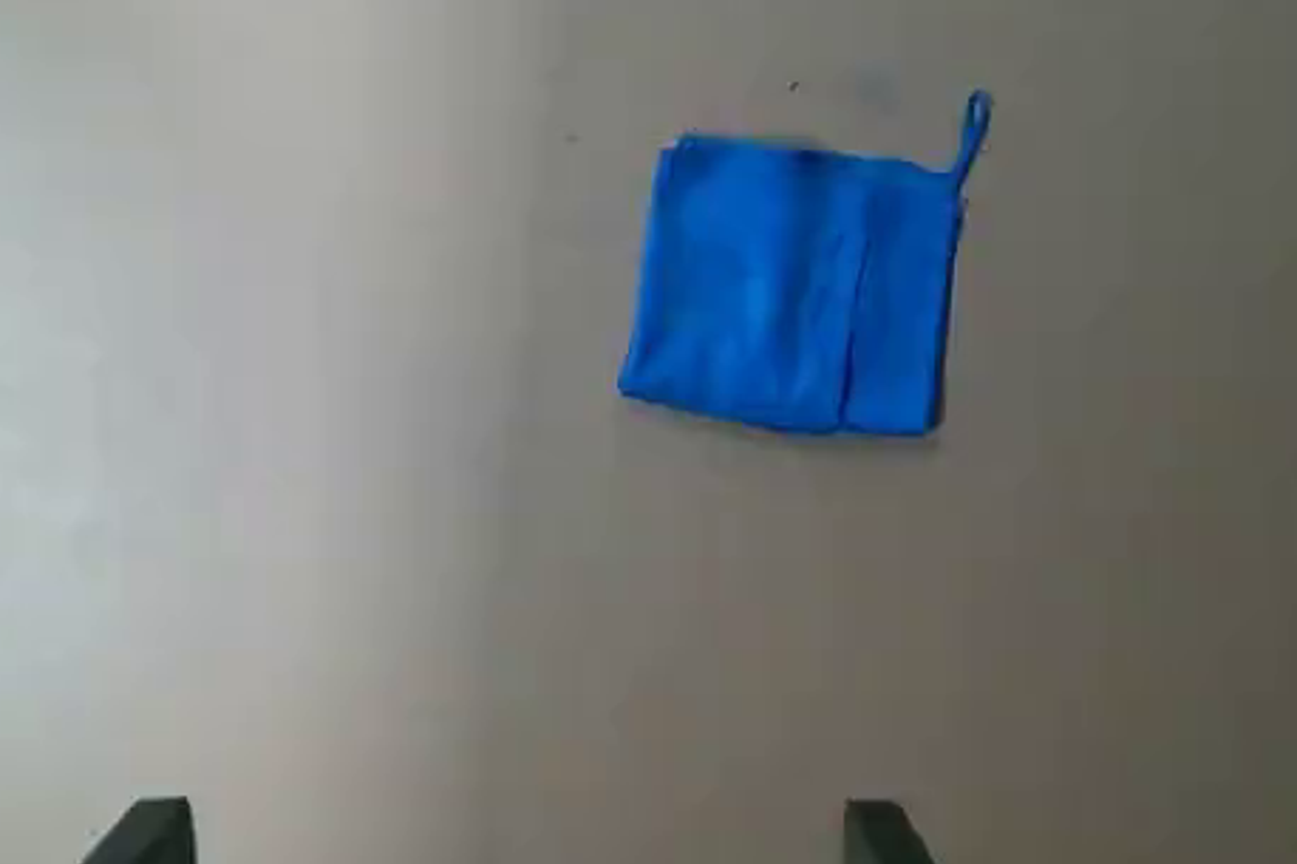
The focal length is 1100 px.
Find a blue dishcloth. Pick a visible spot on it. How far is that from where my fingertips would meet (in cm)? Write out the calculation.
Where the fingertips would meet: at (527, 811), depth ≈ 15.6 cm
Blue dishcloth: at (800, 264), depth ≈ 59.7 cm
Forward = object depth - fingertip depth = 59.7 - 15.6 = 44.1 cm
Right of the fingertips ≈ 12.4 cm
Down from the fingertips ≈ -14.3 cm
Distance = √(forward² + right² + down²) = √(44.1² + 12.4² + (-14.3)²) = 48.0 cm
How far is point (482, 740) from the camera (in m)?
0.636
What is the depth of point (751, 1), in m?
0.588
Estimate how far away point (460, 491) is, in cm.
62.1
